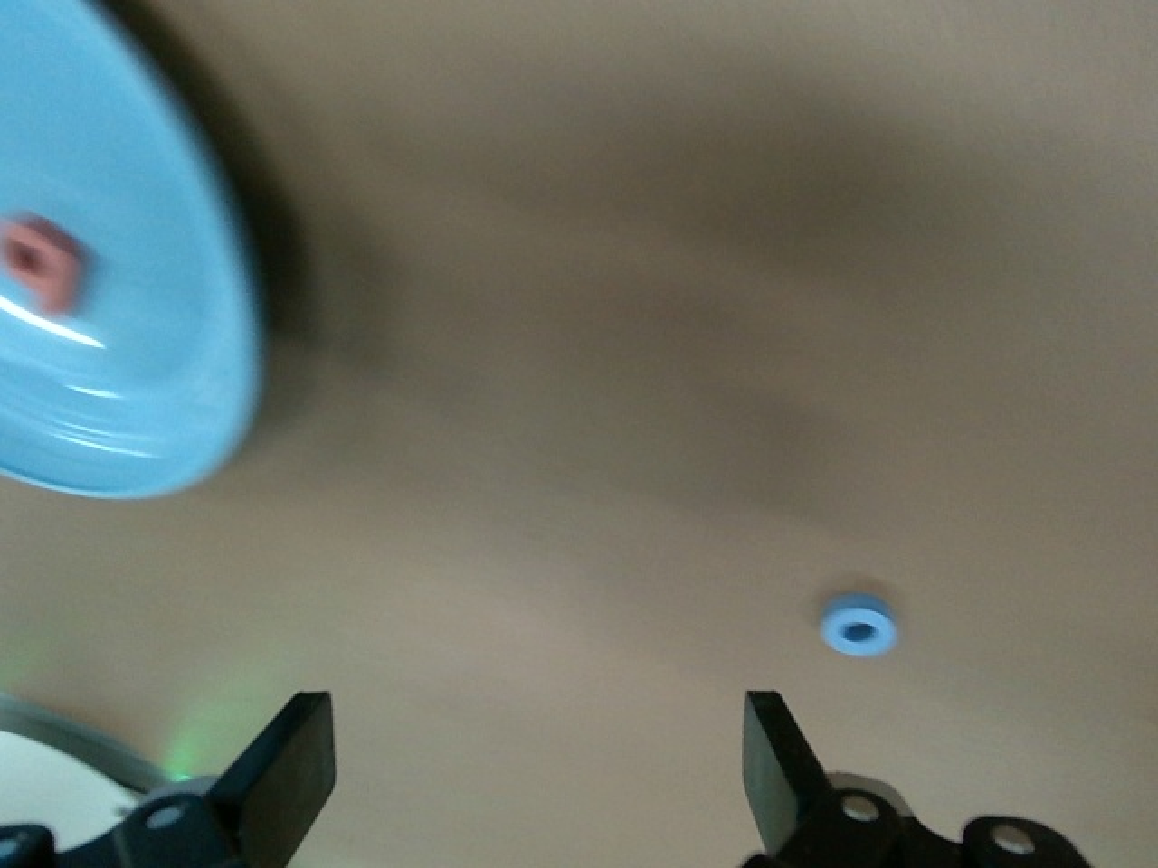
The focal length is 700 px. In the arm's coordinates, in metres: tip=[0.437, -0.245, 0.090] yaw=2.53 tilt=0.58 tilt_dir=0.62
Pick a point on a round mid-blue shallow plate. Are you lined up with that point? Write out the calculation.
Round mid-blue shallow plate: pixel (127, 389)
Spot straight below the gripper: (612, 460)
Error right in the image ~ -0.179 m
Error up in the image ~ 0.014 m
Image right, in the arm's axes = (cos(yaw), sin(yaw)) = (cos(2.53), sin(2.53)) = (-0.819, 0.574)
Image up, in the arm's axes = (-sin(yaw), cos(yaw)) = (-0.574, -0.819)
Move = error right * image right + error up * image up = -0.179 * (-0.819, 0.574) + 0.014 * (-0.574, -0.819) = (0.139, -0.114) m
Goal = tip + move = (0.437, -0.245) + (0.139, -0.114) = (0.576, -0.359) m
Length of the move = sqrt(0.139**2 + (-0.114)**2) = 0.180 m
Lined up (within 0.02 m)? 0.180 >= 0.02, so no
